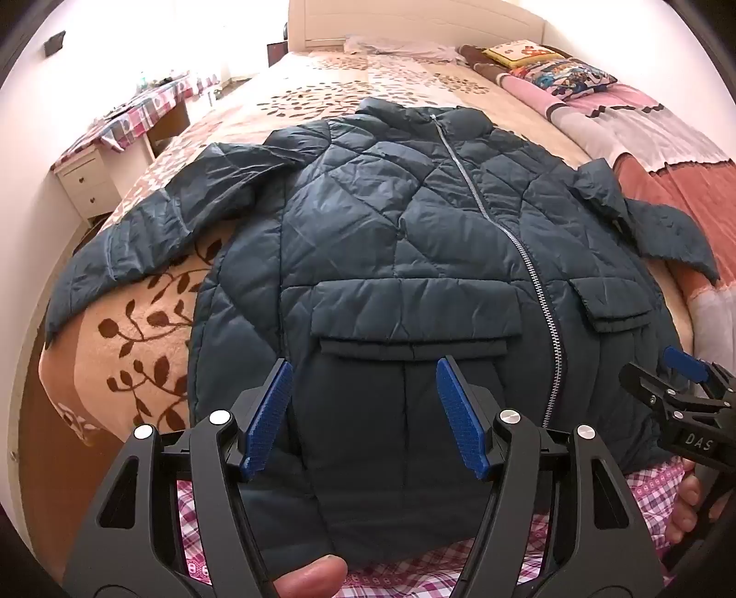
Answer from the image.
Operator: Depth reading at the flap pocket near [414, 322]? I need it in inches. Round it.
Robot: Around 7 in.
Operator: Can you tell me which is farther away, the spot at [355, 459] or the bed near [152, 322]?
Robot: The bed near [152, 322] is further away.
Operator: How far off is the dark teal quilted jacket near [391, 239] from whoever took this picture? I need it in inches. Round it.
Robot: Looks like 9 in.
Operator: I'm trying to tell which is farther from the camera, the spot at [276, 262] or the spot at [167, 114].
Robot: Probably the spot at [167, 114].
Operator: Depth to the spot at [281, 133], please. I need it in inches. Round it.
Robot: The depth is 14 in.
Operator: depth from camera for the spot at [281, 331]
I need it in inches. Round it.
Robot: About 7 in.
Operator: How far off is the spot at [430, 292] from whoever took this picture? I need it in inches. Round it.
Robot: 7 in, roughly.
Operator: What is the distance between the camera and the spot at [234, 205]? I need it in inches. Round it.
Robot: Maybe 9 in.
